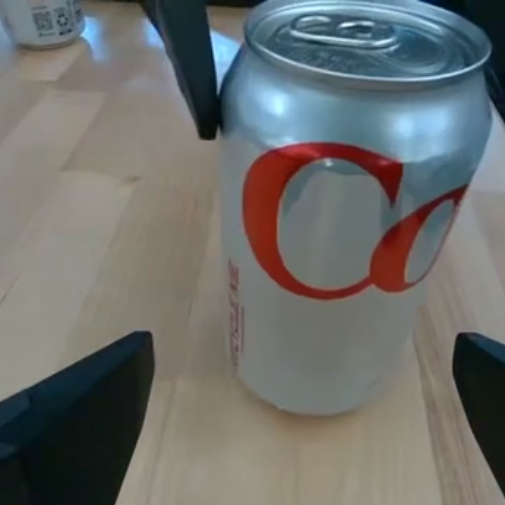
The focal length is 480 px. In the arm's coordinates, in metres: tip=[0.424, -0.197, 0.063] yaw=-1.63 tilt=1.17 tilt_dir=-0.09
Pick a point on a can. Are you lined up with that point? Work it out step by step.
Can: pixel (356, 103)
Where the gripper would land if lowered straight down: (276, 476)
Offset right in the picture ≈ 0.007 m
Offset up in the picture ≈ 0.023 m
Picture right, in the arm's axes = (cos(yaw), sin(yaw)) = (cos(-1.63), sin(-1.63)) = (-0.059, -0.998)
Picture up, in the arm's axes = (-sin(yaw), cos(yaw)) = (0.998, -0.059)
Move = offset right × picture right + offset up × picture up = 0.007 × (-0.059, -0.998) + 0.023 × (0.998, -0.059) = (0.023, -0.008) m
Target = tip + move = (0.424, -0.197) + (0.023, -0.008) = (0.447, -0.205) m
Length of the move = √(0.023² + (-0.008)²) = 0.024 m
Lined up (within 0.02 m)? 0.024 ≥ 0.02, so no
